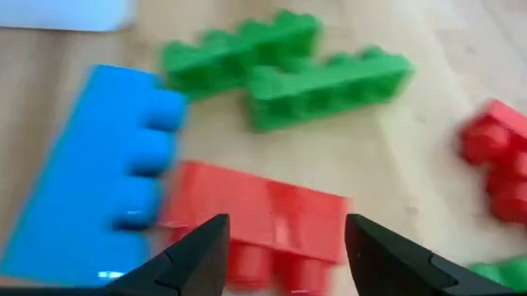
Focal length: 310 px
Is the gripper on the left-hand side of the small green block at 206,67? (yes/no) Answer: no
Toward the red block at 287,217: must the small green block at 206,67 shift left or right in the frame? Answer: right
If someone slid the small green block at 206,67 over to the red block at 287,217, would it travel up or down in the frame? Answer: down
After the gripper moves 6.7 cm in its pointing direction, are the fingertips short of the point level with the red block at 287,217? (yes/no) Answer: no
